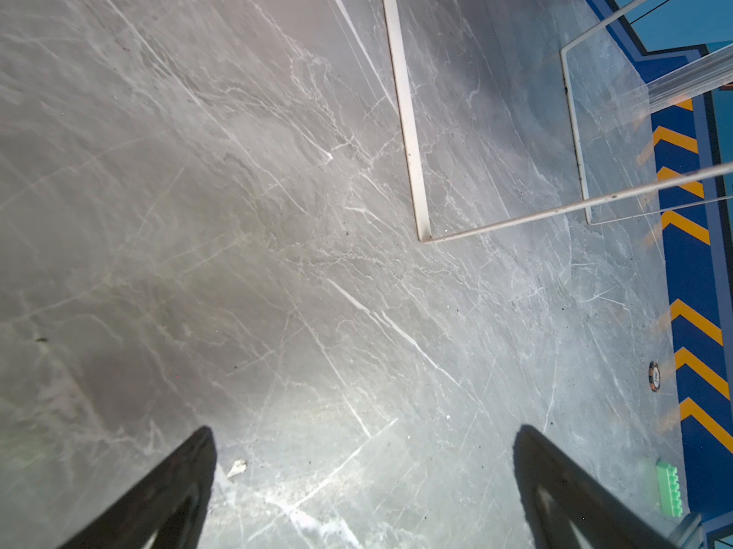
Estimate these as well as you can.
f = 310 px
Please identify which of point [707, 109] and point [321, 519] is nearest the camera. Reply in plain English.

The closer one is point [321, 519].

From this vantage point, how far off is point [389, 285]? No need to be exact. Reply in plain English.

About 19 cm from the camera.

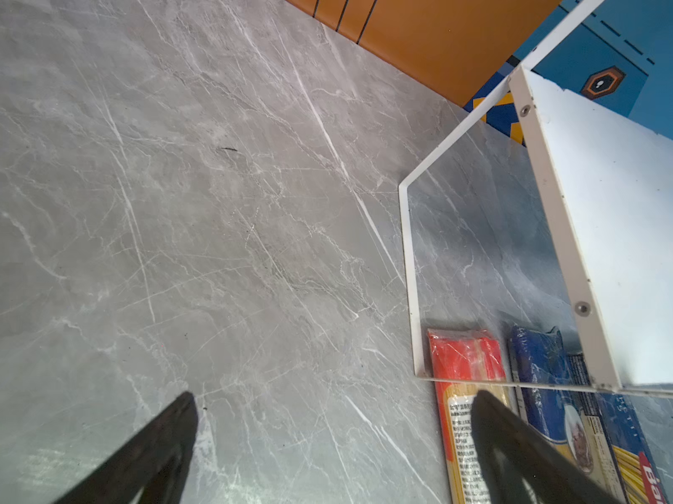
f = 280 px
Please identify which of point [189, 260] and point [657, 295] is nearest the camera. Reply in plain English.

The closer one is point [657, 295].

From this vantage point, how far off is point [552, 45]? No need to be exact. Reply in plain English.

About 19 cm from the camera.

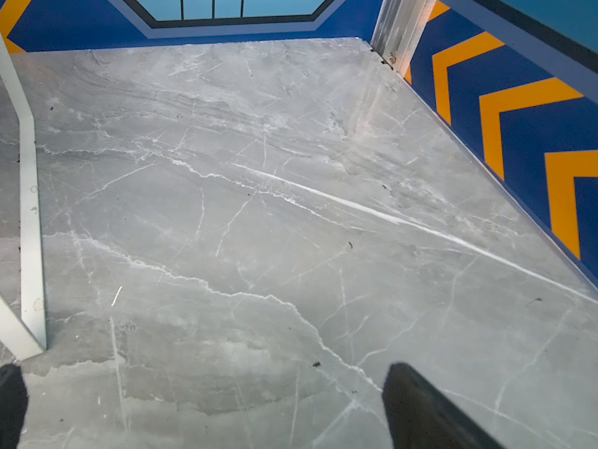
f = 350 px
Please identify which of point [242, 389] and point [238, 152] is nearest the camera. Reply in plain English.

The closer one is point [242, 389].

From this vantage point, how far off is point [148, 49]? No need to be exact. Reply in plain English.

About 36 cm from the camera.

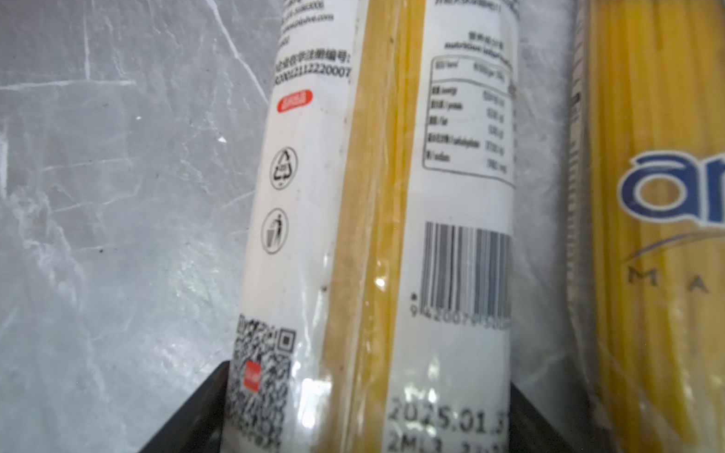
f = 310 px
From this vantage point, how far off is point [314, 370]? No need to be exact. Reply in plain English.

About 7 cm from the camera.

